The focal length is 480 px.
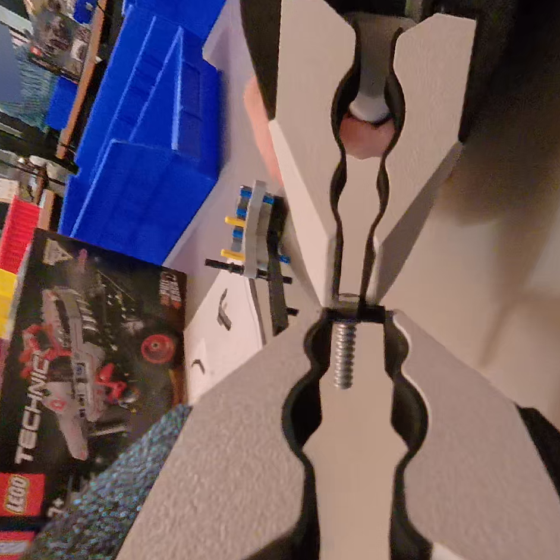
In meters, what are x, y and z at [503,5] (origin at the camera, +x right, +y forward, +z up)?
(0.075, 0.168, 0.088)

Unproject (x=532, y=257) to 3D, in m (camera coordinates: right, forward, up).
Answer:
(0.100, 0.181, 0.008)

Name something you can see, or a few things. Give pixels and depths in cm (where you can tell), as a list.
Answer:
- lego box (93, 369): 43.6 cm
- silver coil spring (343, 354)

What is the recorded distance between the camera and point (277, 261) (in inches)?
13.27

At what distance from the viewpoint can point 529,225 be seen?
187 millimetres

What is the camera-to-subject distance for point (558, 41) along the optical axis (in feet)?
0.675

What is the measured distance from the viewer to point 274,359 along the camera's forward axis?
0.109 meters

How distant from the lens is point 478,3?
0.556ft

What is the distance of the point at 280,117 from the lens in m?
0.170

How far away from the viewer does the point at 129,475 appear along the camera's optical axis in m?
0.081

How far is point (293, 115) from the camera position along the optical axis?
17.0cm
